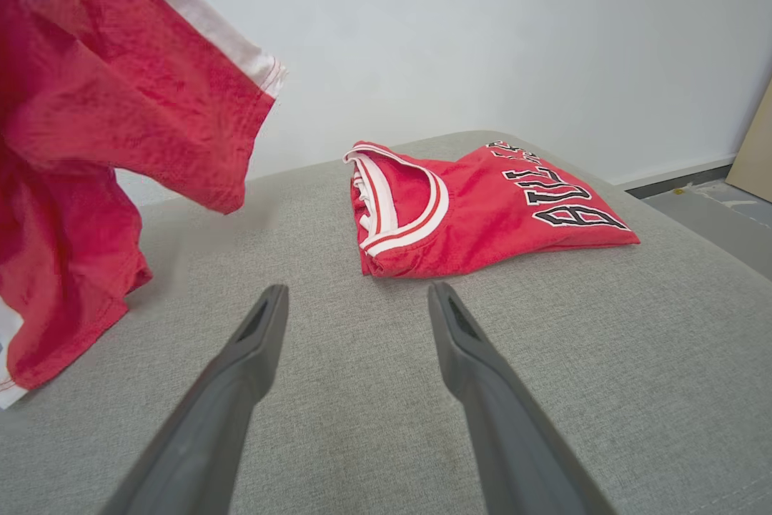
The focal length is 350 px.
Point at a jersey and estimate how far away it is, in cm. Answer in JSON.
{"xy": [484, 208], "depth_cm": 27.0}
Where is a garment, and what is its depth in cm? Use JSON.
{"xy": [56, 143], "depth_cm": 21.2}
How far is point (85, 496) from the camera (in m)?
0.180
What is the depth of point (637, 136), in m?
0.795
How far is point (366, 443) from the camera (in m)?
0.184
